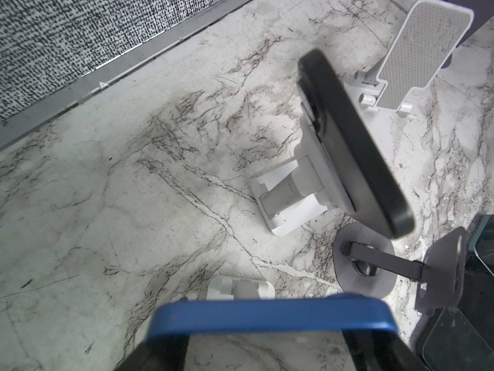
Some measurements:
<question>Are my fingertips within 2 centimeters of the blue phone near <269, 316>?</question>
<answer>Nope</answer>
